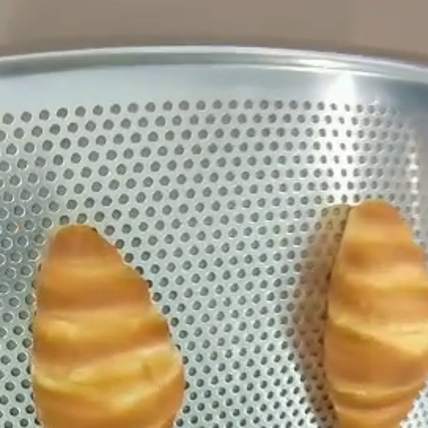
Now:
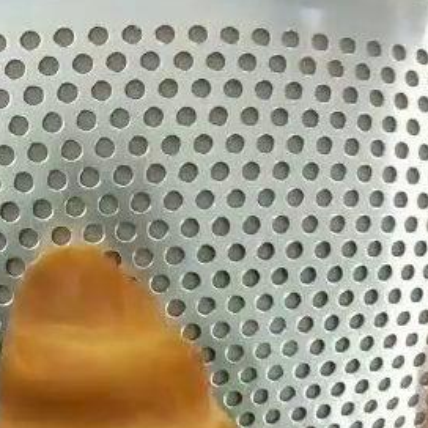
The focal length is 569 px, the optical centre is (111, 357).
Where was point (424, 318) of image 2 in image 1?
[278, 257]
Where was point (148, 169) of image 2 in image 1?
[110, 182]
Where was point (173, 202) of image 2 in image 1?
[124, 199]
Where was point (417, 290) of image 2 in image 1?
[272, 241]
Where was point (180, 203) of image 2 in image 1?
[127, 200]
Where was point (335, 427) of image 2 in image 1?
[229, 326]
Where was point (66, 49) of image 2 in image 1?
[64, 120]
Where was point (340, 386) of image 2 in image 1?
[229, 300]
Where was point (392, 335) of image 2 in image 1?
[259, 269]
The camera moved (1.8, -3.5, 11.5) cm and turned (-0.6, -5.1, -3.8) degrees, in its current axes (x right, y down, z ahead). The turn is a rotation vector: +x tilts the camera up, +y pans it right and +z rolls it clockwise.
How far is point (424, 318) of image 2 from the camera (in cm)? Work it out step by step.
In image 1: (278, 257)
Lens distortion: too large to triangulate
Depth ≈ 15.6 cm
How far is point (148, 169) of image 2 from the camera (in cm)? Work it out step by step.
In image 1: (110, 182)
Lens distortion: too large to triangulate
Depth ≈ 13.5 cm
